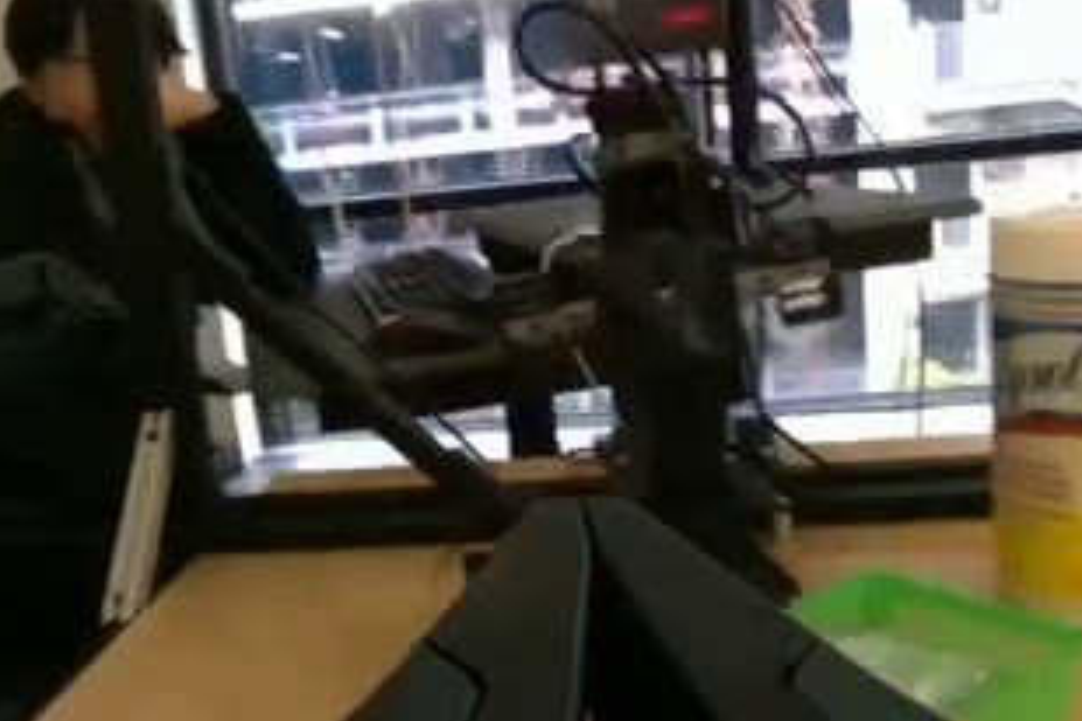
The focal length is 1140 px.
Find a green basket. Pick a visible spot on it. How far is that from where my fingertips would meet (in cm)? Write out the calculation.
Where the fingertips would meet: pixel (598, 541), depth ≈ 10.9 cm
Green basket: pixel (1006, 652), depth ≈ 49.3 cm
Forward = object depth - fingertip depth = 49.3 - 10.9 = 38.4 cm
Right of the fingertips ≈ 21.5 cm
Down from the fingertips ≈ 11.4 cm
Distance = √(forward² + right² + down²) = √(38.4² + 21.5² + 11.4²) = 45.5 cm
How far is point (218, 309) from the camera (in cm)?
84.2
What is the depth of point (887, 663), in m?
0.487
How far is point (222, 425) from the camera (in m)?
0.866
